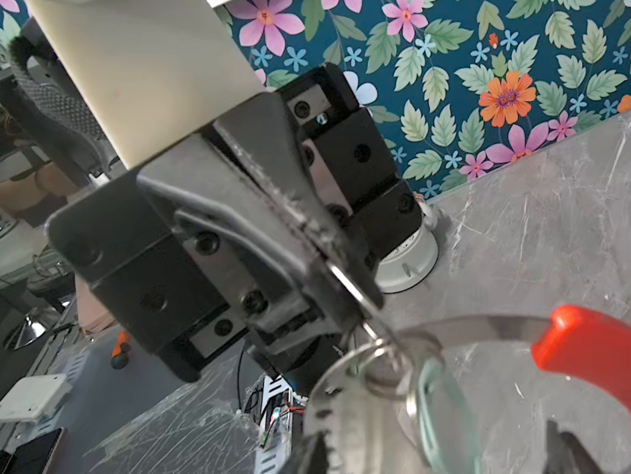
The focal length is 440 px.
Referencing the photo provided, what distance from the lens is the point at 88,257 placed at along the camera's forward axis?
14.9 cm

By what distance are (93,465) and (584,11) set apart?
0.937 m

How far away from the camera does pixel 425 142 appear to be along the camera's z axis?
75.5cm

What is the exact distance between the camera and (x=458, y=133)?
2.437ft

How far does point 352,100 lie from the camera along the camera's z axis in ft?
0.563

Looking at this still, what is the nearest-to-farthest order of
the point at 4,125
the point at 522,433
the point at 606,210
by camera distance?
the point at 522,433
the point at 606,210
the point at 4,125

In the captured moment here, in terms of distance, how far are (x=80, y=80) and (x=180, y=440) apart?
1.840ft

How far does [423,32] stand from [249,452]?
58.6 cm

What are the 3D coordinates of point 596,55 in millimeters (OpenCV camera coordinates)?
(485, -297, 653)

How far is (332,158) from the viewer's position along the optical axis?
6.87 inches

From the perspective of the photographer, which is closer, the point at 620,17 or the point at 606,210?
the point at 606,210

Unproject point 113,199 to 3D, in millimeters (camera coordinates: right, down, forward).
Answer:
(-53, -10, 142)

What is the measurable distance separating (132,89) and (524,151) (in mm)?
765

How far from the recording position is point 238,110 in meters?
0.144

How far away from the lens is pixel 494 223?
611 mm

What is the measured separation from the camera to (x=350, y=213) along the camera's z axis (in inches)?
6.92

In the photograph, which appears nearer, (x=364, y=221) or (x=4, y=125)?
(x=364, y=221)
